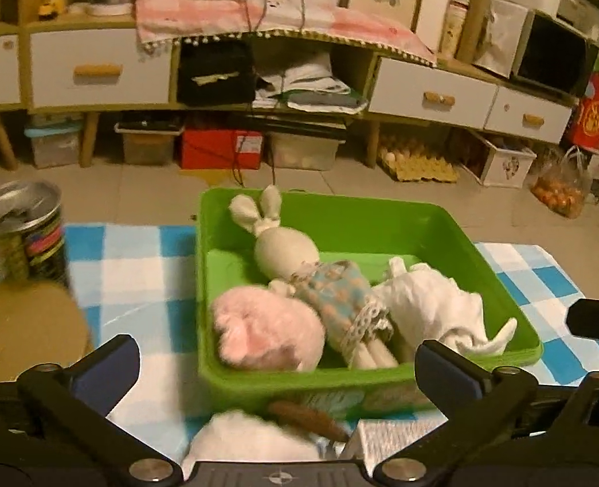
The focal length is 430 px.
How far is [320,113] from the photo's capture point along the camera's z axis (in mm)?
1128

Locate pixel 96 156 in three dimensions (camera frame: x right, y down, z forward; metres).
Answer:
(-0.569, -0.245, 1.096)

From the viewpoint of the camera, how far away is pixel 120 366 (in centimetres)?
11.3

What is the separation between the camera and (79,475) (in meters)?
0.05

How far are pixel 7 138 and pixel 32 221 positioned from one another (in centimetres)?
99.9

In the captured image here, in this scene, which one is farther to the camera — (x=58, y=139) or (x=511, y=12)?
(x=511, y=12)

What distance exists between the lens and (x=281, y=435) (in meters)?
0.22

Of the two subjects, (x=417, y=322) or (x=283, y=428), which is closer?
(x=283, y=428)

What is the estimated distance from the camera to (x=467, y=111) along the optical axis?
4.156 feet

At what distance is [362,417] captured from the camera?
0.27m

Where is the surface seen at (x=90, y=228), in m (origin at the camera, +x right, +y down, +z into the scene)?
(-0.205, -0.015, 0.386)

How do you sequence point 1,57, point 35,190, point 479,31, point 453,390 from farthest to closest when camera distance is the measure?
point 479,31 > point 1,57 > point 35,190 > point 453,390

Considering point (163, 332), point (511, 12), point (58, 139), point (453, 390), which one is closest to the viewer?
point (453, 390)

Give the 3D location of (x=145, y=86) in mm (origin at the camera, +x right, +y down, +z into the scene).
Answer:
(-371, -384, 948)

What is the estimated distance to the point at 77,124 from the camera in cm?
98.3

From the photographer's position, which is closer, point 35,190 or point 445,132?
point 35,190

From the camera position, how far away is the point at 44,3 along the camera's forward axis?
2.693 feet

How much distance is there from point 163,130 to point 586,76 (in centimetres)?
150.6

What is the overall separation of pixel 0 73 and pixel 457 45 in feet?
4.72

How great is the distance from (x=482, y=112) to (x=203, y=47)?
906 millimetres

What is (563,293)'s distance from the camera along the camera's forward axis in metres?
0.46

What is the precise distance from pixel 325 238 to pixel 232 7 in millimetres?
808

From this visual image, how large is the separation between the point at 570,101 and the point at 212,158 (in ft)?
4.49
